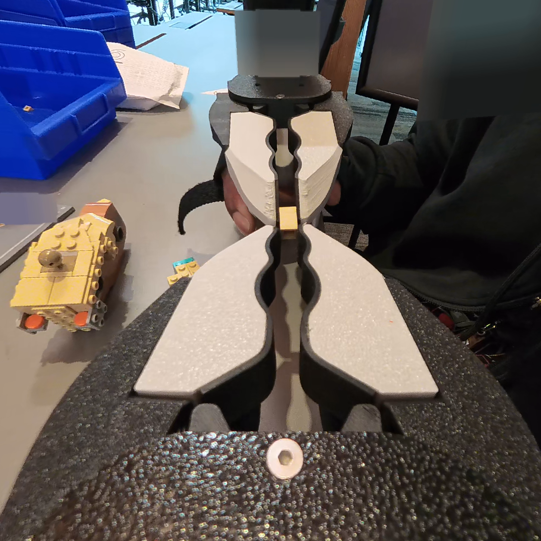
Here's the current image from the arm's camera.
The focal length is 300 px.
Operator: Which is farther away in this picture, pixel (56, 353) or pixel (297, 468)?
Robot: pixel (56, 353)
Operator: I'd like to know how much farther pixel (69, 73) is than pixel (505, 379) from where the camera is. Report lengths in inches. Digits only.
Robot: 8.4
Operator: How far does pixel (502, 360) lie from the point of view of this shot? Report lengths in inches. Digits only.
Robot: 8.2
